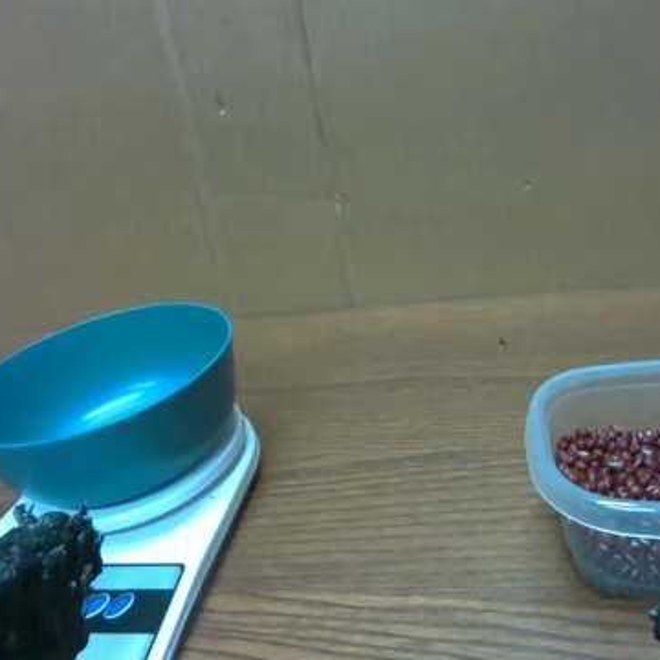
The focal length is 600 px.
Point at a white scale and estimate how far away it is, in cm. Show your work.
Position in the image: (164, 530)
Edges: (101, 508), (215, 559)
Apparent size = sqrt((215 - 101)^2 + (559 - 508)^2) = 125 px
Real size: about 7.3 cm
Distance from the camera = focal length * real size / apparent size = 600 * 7.3 / 125 = 35.0 cm
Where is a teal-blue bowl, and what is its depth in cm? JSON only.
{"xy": [151, 365], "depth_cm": 44.3}
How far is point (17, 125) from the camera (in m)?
0.624
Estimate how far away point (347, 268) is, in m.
0.632
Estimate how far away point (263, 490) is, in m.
0.398
